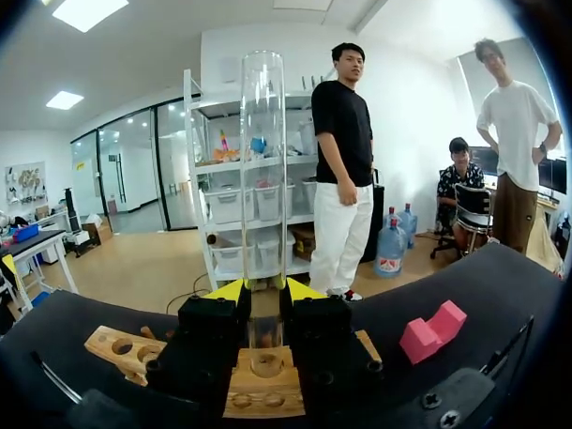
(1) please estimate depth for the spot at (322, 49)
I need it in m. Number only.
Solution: 1.478
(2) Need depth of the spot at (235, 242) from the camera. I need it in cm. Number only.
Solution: 148.5
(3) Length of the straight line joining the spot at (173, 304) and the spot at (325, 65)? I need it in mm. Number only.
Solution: 2579
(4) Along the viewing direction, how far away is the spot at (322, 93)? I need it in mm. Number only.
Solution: 885
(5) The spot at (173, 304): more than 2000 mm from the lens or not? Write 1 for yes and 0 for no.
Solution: 0
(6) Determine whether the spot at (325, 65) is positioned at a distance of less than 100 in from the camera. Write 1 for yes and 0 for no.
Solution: 1
